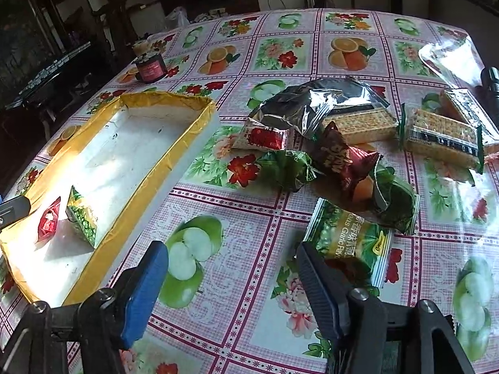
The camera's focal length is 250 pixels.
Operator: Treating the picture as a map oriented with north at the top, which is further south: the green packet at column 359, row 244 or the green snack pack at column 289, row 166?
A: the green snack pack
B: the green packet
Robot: B
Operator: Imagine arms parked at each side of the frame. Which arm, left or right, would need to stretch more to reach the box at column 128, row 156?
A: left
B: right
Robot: B
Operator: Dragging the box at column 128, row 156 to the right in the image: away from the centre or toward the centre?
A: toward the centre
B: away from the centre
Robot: A
